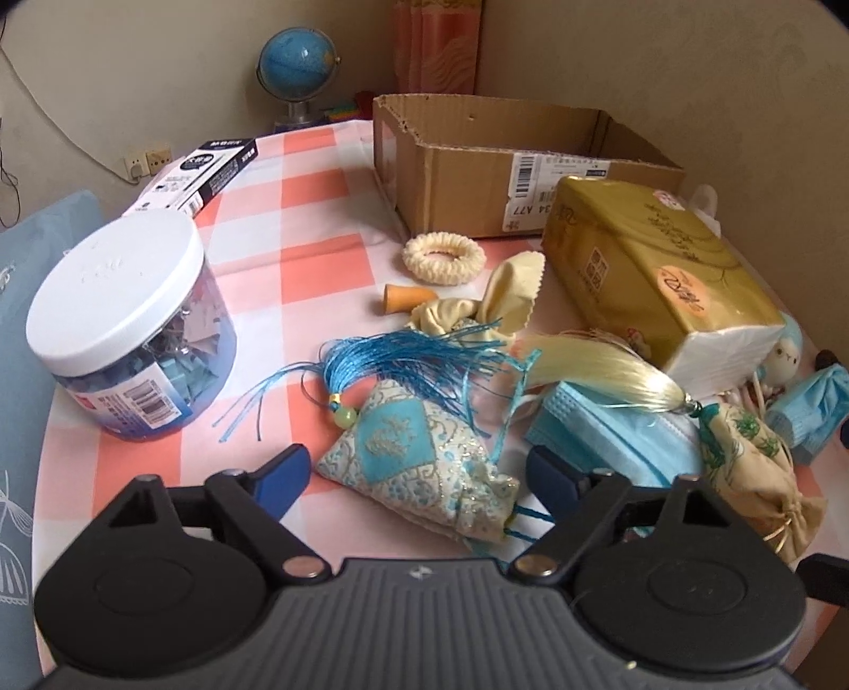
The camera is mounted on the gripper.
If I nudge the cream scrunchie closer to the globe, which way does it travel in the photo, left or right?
Left
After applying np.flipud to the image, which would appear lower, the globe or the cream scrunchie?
The globe
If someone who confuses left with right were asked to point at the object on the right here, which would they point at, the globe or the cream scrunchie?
The globe
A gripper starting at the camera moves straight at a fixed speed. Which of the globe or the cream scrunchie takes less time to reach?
The cream scrunchie
